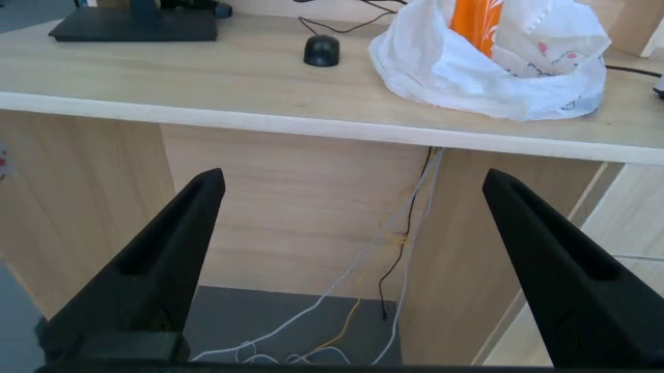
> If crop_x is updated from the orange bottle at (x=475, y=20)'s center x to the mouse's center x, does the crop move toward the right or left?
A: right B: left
B
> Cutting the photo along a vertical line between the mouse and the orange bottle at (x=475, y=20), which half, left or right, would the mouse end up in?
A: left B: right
A
